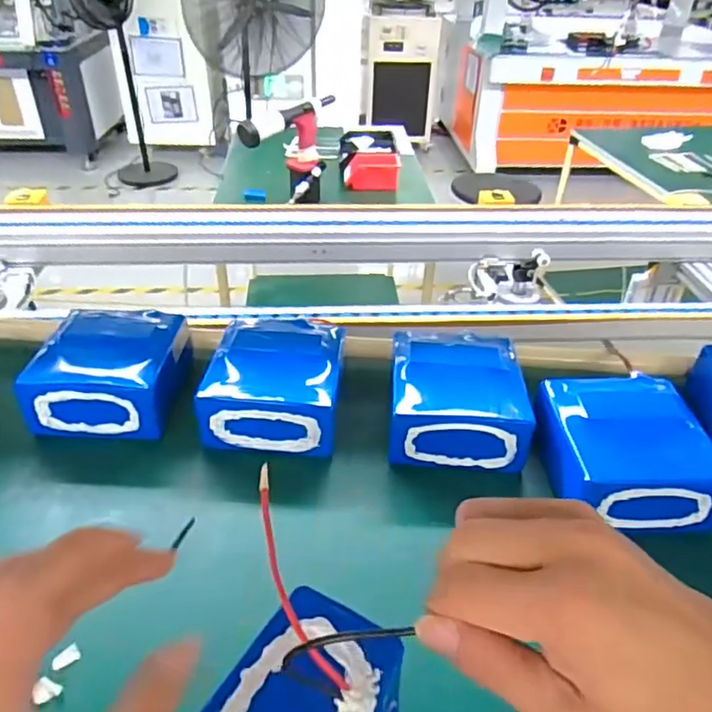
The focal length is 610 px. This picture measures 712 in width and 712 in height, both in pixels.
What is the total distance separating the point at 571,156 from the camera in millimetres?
1940

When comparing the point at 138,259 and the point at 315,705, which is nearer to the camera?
the point at 315,705

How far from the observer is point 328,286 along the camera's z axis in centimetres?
223.2

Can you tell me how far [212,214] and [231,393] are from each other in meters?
1.003

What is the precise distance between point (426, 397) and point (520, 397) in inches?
3.75

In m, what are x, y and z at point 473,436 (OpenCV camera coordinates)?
(0.118, 0.080, 0.607)

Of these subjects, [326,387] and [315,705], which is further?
[326,387]

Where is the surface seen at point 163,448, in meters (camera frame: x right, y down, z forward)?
(-0.208, 0.100, 0.653)

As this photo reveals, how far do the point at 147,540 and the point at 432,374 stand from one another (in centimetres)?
32.0

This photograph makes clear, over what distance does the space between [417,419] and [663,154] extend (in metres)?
1.559

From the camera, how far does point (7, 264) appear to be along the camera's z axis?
144.3cm

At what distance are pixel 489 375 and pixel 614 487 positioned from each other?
0.161 metres

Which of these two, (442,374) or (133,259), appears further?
(133,259)

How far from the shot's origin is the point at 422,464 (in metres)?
0.621

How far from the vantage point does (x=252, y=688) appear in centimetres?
31.4

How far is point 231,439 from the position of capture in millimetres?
627

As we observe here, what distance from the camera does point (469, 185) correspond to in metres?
1.911

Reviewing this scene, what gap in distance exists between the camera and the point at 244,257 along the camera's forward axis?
1605 mm

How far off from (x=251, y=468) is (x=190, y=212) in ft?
3.323

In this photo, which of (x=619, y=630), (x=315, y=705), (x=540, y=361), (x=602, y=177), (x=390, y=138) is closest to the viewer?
(x=619, y=630)

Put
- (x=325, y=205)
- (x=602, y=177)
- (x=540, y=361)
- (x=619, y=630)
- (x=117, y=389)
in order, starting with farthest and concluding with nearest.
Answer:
1. (x=602, y=177)
2. (x=325, y=205)
3. (x=540, y=361)
4. (x=117, y=389)
5. (x=619, y=630)

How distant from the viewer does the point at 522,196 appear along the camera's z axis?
184.6 cm

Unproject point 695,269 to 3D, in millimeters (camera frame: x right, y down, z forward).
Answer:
(791, -200, 1410)
